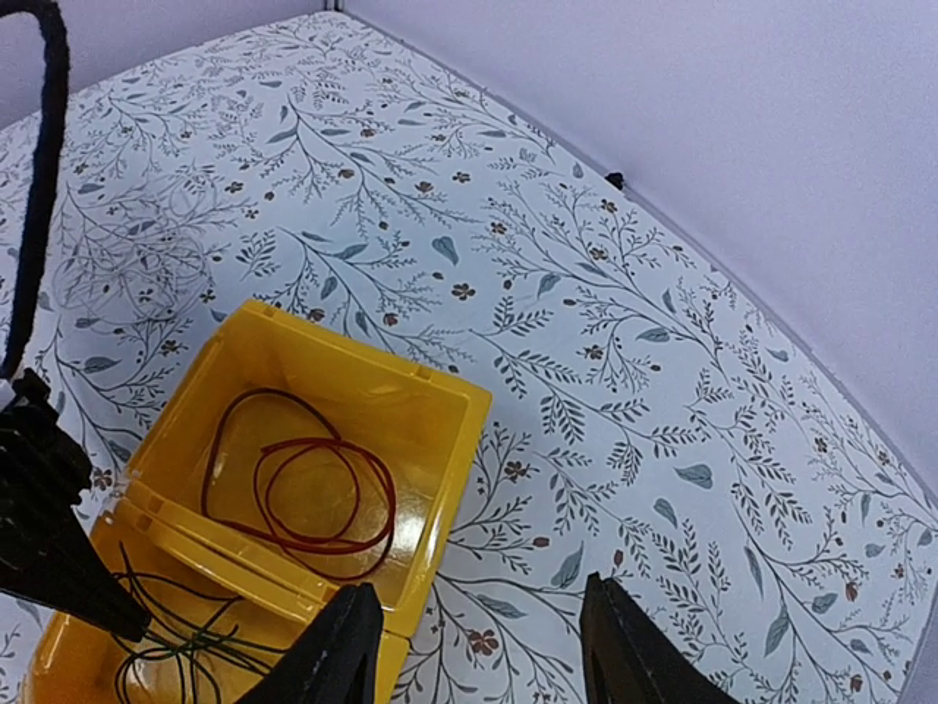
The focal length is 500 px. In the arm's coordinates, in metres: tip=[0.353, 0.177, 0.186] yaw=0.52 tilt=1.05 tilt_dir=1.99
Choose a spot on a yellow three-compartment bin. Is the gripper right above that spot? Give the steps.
Yellow three-compartment bin: at (418, 417)
Where the gripper would land: (422, 632)
Offset right in the picture ≈ -0.006 m
Offset up in the picture ≈ 0.107 m
Picture right, in the arm's axes = (cos(yaw), sin(yaw)) = (cos(0.52), sin(0.52)) = (0.868, 0.497)
Picture up, in the arm's axes = (-sin(yaw), cos(yaw)) = (-0.497, 0.868)
Move = offset right * picture right + offset up * picture up = -0.006 * (0.868, 0.497) + 0.107 * (-0.497, 0.868) = (-0.058, 0.090) m
Target = tip + move = (0.353, 0.177) + (-0.058, 0.090) = (0.295, 0.267) m
Distance to move = sqrt((-0.058)^2 + 0.090^2) = 0.107 m
Lined up (within 0.02 m)? 0.107 >= 0.02, so no
